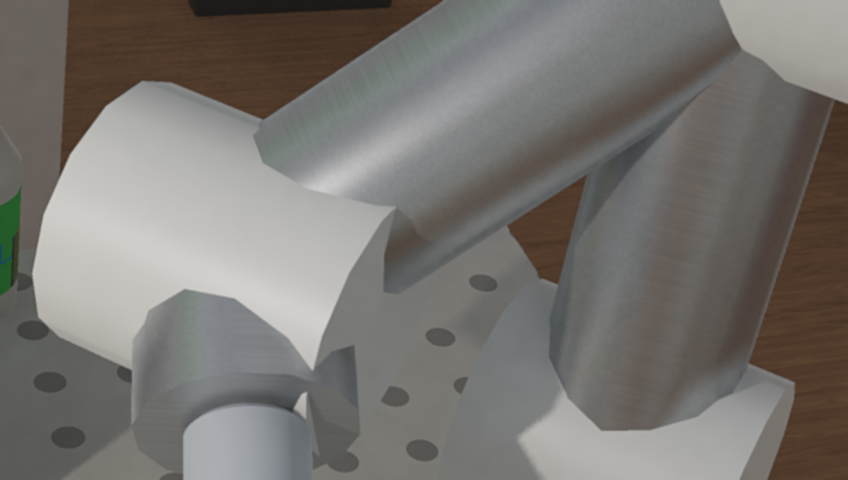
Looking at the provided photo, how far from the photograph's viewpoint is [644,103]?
0.69 meters

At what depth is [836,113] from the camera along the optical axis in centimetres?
298.5

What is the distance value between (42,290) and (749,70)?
265mm

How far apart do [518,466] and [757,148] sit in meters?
0.17

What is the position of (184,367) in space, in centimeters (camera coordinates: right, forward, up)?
(-8.1, 67.1, -4.3)

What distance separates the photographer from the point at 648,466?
2.512 ft

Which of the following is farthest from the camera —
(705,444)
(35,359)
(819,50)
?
(35,359)

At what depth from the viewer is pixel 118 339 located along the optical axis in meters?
0.71

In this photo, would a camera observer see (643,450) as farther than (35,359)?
No

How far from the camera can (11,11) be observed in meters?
2.08

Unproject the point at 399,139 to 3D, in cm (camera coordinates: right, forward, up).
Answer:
(-0.9, 68.7, 3.5)

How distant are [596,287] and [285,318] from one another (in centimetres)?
13.7

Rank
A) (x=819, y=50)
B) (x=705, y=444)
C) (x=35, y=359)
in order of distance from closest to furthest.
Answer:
(x=819, y=50), (x=705, y=444), (x=35, y=359)

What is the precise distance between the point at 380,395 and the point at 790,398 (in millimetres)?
177

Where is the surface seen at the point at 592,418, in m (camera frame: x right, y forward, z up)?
(0.066, 0.773, -0.070)

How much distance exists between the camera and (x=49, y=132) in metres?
2.28

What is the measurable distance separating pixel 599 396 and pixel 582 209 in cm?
7.3

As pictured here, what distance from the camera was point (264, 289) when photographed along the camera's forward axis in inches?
26.73

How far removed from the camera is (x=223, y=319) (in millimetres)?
677

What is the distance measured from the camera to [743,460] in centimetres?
75.8

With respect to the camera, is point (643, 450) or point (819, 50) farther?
point (643, 450)

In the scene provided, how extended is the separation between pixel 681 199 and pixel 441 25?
10.9 cm

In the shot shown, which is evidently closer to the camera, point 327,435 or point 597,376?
point 327,435
